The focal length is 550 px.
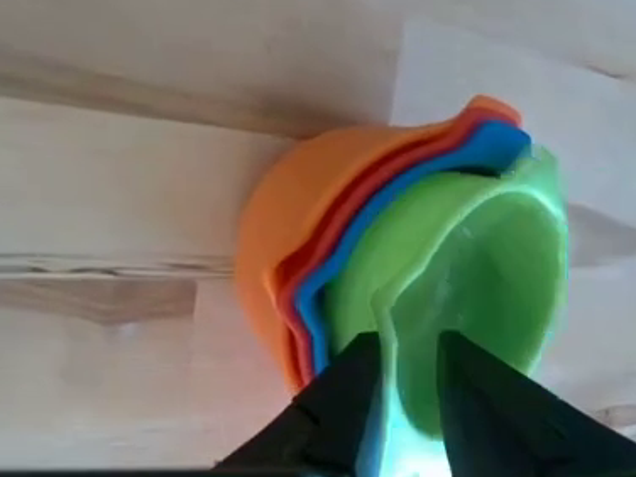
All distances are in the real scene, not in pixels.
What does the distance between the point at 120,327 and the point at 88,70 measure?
6.9 cm

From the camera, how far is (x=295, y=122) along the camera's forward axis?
0.542 feet

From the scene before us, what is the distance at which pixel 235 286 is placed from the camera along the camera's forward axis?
169 mm

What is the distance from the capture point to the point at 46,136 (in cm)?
13.9

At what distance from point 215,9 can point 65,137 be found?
5.1 centimetres

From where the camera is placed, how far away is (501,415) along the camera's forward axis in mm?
68

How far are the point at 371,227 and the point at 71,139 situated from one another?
0.08 metres

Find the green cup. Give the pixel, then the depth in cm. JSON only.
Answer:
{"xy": [462, 285], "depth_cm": 14.9}

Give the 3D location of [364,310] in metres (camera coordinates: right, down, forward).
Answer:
(0.010, 0.015, 0.113)

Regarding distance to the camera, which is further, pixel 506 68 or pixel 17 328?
pixel 506 68

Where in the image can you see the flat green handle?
(410, 408)

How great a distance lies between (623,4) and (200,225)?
18.8 centimetres

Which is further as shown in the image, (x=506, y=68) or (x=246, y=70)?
(x=506, y=68)

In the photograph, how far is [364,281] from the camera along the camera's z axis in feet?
0.38

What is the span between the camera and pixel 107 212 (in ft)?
0.49

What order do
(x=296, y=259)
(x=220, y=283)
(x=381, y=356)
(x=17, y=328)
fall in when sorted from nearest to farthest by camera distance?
(x=381, y=356), (x=296, y=259), (x=17, y=328), (x=220, y=283)

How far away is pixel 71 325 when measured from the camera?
15.2cm

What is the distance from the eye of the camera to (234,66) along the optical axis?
0.15 metres

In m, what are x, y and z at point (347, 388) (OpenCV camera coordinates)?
(0.004, 0.021, 0.077)
